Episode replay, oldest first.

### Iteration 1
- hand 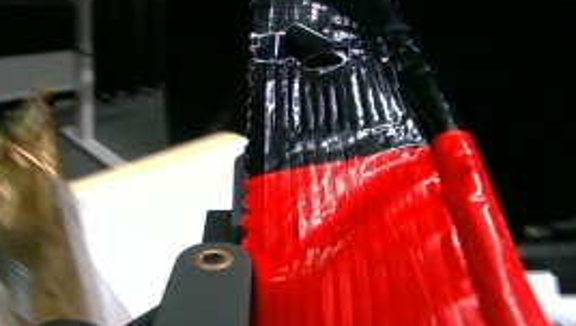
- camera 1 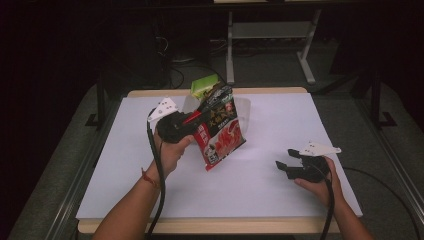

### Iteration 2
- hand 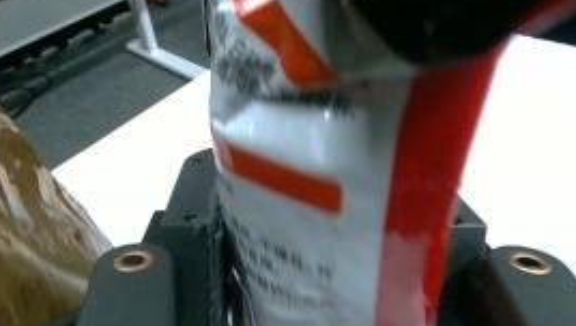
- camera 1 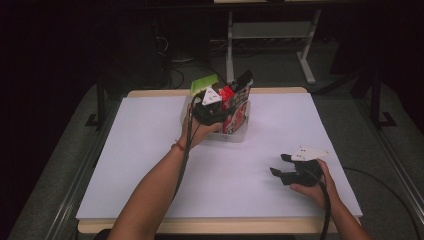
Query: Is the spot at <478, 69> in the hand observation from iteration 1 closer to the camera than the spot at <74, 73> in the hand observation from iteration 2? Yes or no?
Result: Yes.
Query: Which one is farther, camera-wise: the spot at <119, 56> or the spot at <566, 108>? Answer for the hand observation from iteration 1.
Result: The spot at <119, 56>.
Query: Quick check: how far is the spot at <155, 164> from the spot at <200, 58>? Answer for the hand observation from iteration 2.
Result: 4.7 ft.
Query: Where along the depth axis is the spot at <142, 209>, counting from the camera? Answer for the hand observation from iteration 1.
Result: 1.5 ft.
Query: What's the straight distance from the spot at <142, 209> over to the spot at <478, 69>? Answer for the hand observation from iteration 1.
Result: 3.4 ft.
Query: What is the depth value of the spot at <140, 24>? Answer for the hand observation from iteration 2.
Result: 5.4 ft.
